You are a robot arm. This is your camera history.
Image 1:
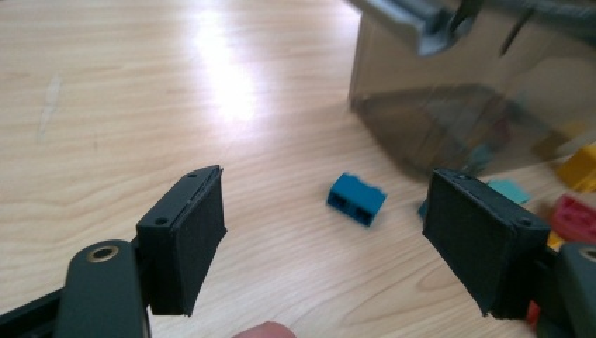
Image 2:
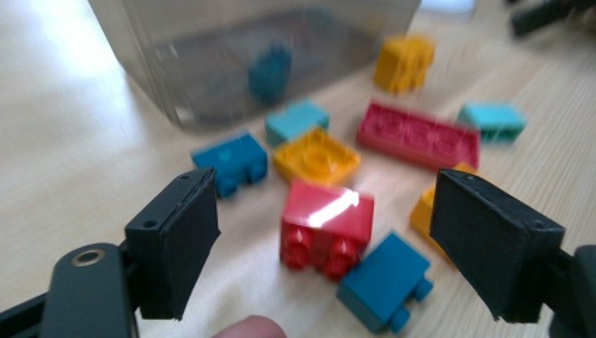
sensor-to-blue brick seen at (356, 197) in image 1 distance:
0.19 metres
